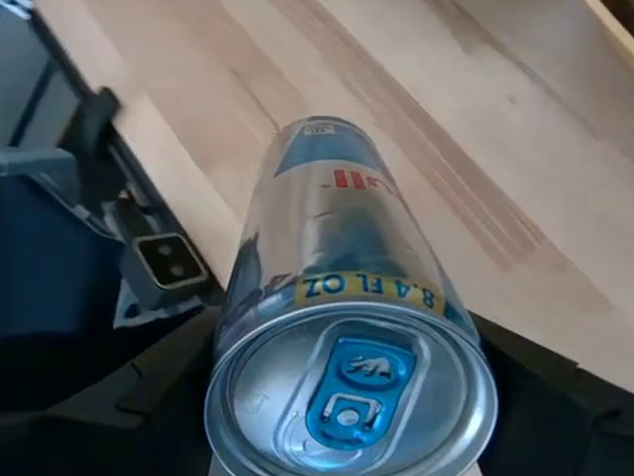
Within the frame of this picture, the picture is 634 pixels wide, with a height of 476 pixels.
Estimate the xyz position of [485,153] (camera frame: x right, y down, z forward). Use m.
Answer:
(0.086, -0.043, 0.239)

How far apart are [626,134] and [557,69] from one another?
0.140 ft

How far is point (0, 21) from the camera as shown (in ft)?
5.040

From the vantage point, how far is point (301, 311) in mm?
72

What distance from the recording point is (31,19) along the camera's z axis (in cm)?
42.9

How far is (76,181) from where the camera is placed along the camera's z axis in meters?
1.098

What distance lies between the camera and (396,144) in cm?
26.2

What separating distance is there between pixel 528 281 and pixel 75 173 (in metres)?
1.119

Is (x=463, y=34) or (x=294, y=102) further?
(x=294, y=102)

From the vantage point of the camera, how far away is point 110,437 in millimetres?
46

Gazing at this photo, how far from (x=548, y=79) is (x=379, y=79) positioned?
0.283 ft

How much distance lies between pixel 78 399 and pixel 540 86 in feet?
0.769

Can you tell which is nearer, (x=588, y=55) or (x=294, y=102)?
(x=588, y=55)

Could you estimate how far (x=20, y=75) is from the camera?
181.3 cm

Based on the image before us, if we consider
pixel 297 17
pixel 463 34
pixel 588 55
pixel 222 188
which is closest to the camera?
pixel 588 55

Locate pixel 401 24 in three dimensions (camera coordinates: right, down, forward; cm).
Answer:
(4.6, -11.7, 25.4)

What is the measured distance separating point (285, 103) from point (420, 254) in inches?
8.95

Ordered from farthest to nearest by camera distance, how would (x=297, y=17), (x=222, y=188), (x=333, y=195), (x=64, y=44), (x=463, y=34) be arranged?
(x=64, y=44), (x=222, y=188), (x=297, y=17), (x=463, y=34), (x=333, y=195)

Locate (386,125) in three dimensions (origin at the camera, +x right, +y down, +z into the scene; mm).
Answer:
(39, -64, 264)

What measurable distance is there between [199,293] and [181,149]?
11.1cm

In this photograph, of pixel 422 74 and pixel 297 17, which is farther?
pixel 297 17

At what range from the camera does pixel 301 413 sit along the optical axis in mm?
79

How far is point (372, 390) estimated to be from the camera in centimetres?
7.8
